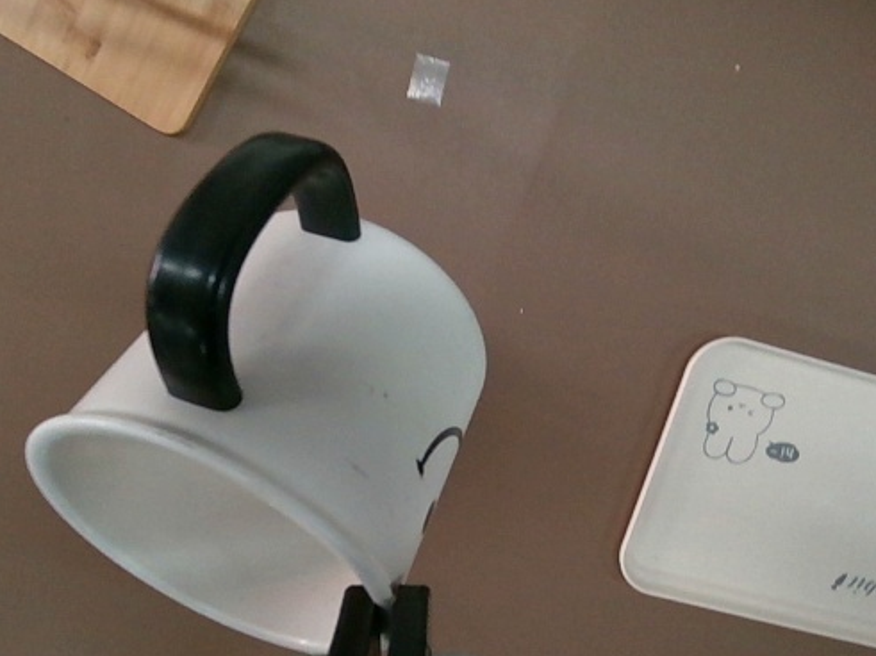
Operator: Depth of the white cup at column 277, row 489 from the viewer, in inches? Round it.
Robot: 5
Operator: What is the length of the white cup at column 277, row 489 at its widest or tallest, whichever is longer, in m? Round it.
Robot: 0.11
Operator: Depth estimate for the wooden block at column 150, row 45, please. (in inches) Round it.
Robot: 18
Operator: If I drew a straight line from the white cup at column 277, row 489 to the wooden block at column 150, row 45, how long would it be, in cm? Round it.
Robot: 44
